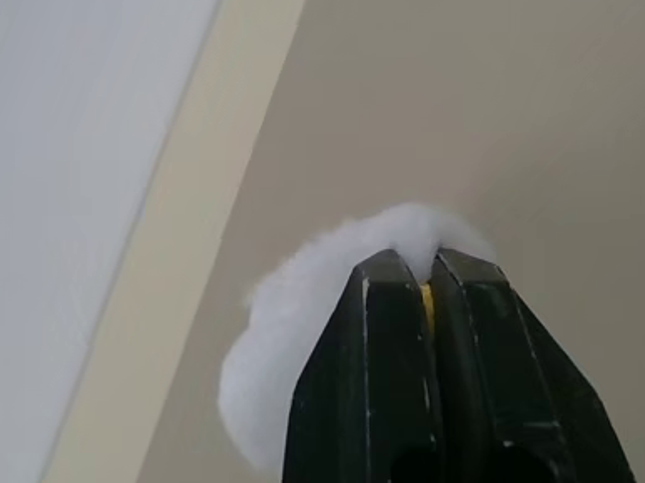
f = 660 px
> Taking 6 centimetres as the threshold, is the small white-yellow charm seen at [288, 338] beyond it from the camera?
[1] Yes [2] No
[1] Yes
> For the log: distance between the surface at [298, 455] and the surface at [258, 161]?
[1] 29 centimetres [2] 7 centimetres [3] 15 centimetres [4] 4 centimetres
[1] 29 centimetres
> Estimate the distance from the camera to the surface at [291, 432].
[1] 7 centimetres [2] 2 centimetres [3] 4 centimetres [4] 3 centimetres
[1] 7 centimetres
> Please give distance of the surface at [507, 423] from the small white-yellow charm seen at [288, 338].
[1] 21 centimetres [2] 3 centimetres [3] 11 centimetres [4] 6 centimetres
[4] 6 centimetres
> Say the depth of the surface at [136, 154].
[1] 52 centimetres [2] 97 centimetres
[1] 52 centimetres
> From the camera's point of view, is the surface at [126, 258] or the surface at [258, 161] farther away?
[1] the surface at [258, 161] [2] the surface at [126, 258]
[2] the surface at [126, 258]
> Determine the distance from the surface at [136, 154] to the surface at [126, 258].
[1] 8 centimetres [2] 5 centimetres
[1] 8 centimetres
